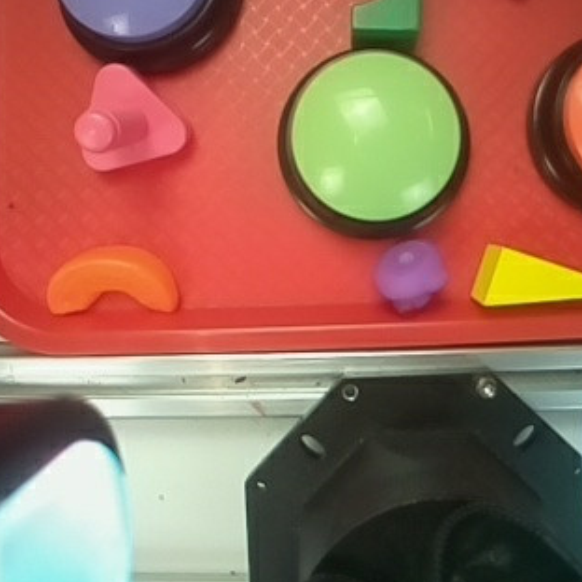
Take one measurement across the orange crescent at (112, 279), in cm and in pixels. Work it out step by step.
Actual size ~ 5.4 cm
Opposite edges: (51, 281), (174, 279)
Size in the image = sqrt((174 - 51)**2 + (281 - 279)**2) = 123 px
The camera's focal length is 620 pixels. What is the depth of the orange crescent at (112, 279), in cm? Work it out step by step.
Distance from the camera = focal length * actual size / size in the image = 620 * 5.4 / 123 = 27.2 cm
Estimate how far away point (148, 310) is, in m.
0.281
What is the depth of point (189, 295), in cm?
28.3
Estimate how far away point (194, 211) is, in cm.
28.5
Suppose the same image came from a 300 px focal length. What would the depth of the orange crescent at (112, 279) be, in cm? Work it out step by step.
Distance from the camera = focal length * actual size / size in the image = 300 * 5.4 / 123 = 13.2 cm
